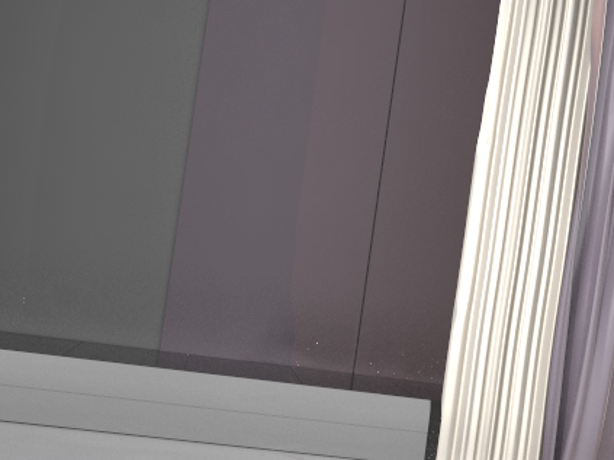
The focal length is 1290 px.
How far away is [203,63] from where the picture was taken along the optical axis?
265 inches

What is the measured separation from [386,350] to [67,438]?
6.56ft

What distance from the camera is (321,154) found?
22.2ft

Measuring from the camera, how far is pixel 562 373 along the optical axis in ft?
18.0

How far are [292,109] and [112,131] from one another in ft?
2.99

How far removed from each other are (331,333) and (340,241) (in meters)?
0.48

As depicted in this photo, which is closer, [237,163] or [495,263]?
[495,263]

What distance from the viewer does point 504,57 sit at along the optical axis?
5675 millimetres

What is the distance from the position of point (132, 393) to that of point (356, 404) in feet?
3.17

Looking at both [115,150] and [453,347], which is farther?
[115,150]

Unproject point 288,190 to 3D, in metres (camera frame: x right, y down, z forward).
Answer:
(-0.09, -0.20, 6.74)

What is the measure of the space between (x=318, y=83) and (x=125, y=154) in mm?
1047

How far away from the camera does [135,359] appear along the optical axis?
596 centimetres

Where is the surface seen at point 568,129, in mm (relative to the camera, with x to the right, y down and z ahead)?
(1170, -452, 5696)

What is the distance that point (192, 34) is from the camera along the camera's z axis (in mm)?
6750

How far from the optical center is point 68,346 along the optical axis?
245 inches

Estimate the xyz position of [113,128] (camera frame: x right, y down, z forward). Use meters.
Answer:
(-0.96, -0.51, 6.71)

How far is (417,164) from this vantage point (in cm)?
680

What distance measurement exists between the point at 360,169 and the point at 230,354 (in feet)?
3.86

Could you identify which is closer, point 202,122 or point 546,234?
point 546,234

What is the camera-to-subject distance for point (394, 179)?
6.79 meters
